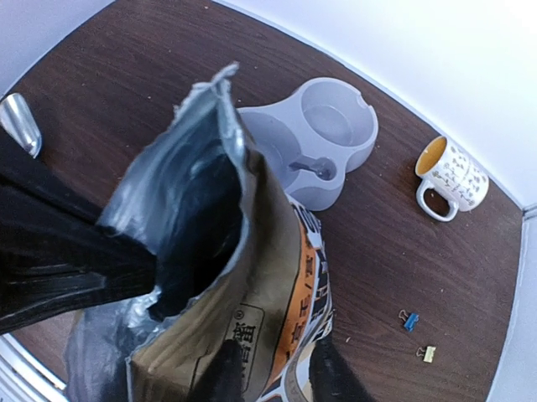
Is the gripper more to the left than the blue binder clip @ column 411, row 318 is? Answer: yep
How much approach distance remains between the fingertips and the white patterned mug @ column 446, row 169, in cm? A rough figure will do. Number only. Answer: 32
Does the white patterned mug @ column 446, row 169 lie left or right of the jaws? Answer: right
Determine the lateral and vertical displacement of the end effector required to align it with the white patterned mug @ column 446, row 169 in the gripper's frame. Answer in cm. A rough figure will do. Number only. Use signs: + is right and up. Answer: [28, -3]
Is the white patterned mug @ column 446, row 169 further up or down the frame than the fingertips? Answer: up
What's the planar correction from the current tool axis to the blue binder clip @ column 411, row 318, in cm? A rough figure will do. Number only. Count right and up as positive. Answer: [21, -23]
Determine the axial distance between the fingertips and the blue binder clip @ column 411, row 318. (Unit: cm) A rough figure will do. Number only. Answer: 21
